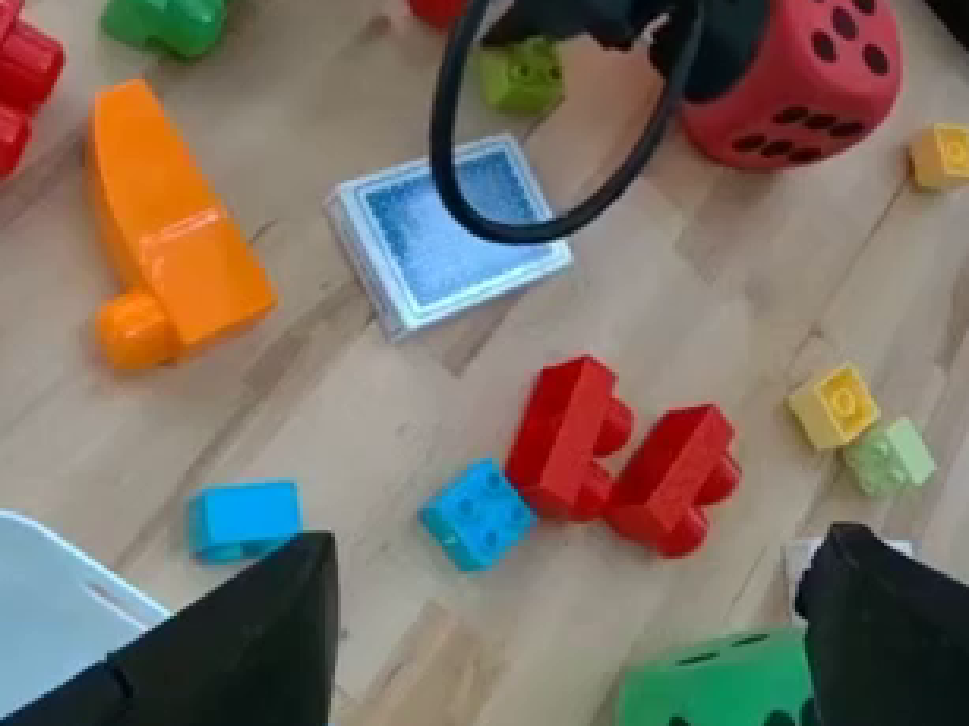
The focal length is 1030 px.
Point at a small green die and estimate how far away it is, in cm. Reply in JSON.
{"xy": [519, 71], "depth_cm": 46.1}
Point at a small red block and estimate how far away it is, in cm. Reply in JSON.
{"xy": [680, 475], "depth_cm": 43.1}
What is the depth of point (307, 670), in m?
0.091
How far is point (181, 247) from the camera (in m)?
0.357
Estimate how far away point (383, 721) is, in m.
0.381
